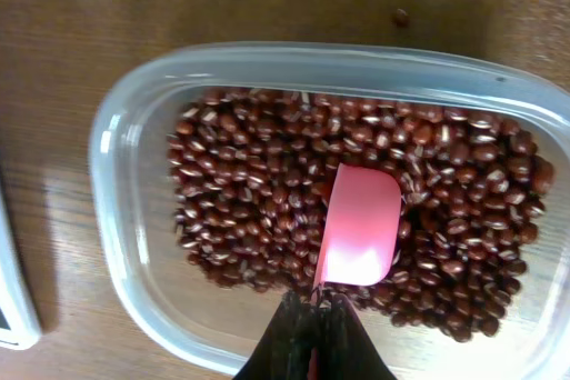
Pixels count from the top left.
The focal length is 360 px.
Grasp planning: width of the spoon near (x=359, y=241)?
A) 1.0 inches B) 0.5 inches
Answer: A)
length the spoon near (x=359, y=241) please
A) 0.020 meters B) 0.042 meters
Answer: B)
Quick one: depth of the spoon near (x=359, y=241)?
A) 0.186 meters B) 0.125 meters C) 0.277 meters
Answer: B)
